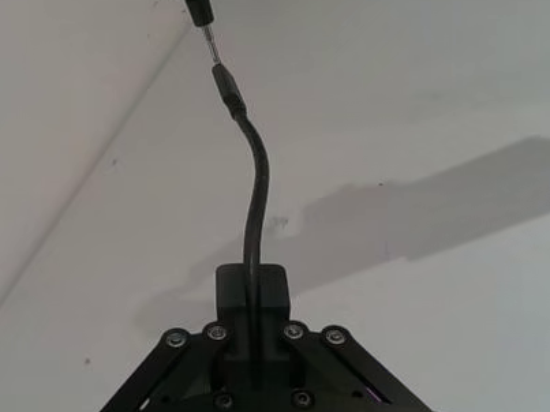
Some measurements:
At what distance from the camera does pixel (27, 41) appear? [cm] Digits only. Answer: 64.4
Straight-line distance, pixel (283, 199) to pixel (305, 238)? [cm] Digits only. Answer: 6.0
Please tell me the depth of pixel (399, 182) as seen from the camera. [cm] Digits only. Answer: 43.0
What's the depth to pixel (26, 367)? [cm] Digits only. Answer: 40.8
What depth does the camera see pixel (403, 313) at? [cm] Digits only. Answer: 33.1
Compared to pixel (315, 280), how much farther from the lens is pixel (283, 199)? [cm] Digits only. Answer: 8.7
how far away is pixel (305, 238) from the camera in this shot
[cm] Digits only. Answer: 41.3
